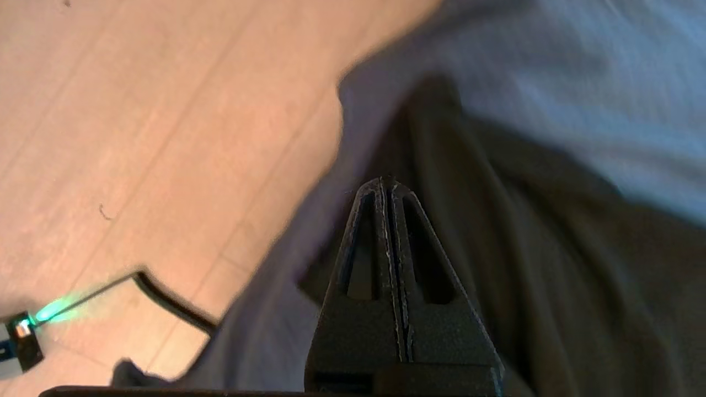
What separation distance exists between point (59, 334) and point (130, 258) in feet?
0.673

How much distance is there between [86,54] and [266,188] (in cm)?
41.9

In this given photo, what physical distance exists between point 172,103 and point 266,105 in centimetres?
18.0

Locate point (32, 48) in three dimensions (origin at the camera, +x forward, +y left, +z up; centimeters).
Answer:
(65.5, 59.2, 28.6)

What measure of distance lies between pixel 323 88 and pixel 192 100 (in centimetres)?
25.5

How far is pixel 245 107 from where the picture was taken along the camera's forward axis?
2.278 feet

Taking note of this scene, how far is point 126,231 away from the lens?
0.702 metres

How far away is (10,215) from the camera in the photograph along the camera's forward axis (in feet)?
2.228

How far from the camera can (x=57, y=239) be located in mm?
692

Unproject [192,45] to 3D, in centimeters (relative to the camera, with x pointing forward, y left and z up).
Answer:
(68.2, 30.8, 30.3)

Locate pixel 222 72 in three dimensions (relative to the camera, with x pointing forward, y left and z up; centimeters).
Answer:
(68.9, 25.2, 25.3)

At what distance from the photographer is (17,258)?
68.7cm

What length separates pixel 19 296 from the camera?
0.692 m

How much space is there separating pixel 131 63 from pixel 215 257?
40.5cm

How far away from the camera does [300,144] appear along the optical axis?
2.317ft

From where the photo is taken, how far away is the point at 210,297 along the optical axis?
718 mm

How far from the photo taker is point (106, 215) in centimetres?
69.7

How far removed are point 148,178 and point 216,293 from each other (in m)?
0.262
